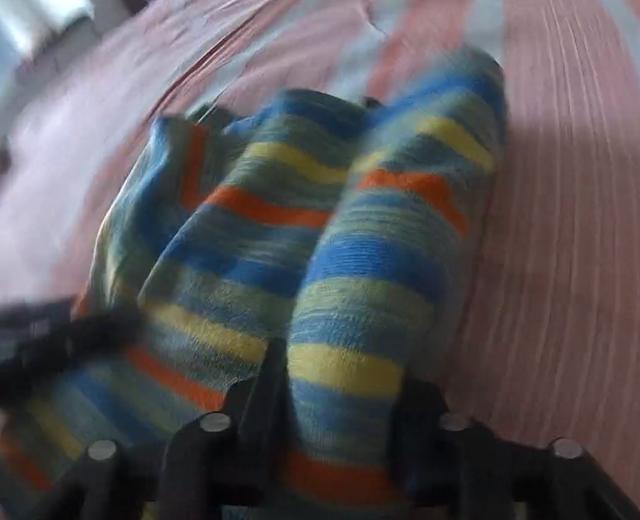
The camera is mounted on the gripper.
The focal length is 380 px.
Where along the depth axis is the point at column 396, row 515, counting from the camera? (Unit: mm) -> The point at column 396, row 515 sits about 77 millimeters away.
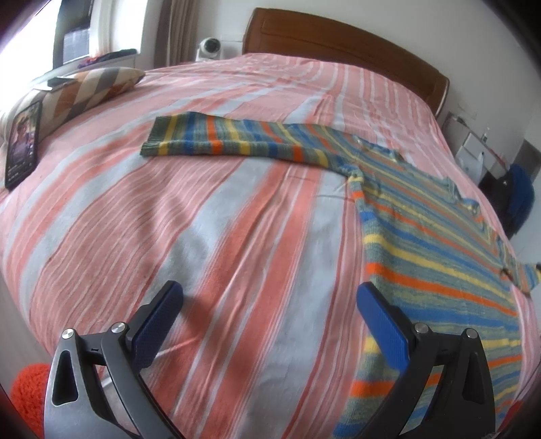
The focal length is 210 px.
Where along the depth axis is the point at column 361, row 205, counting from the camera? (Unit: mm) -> The point at column 361, row 205 sits about 179 millimeters away.
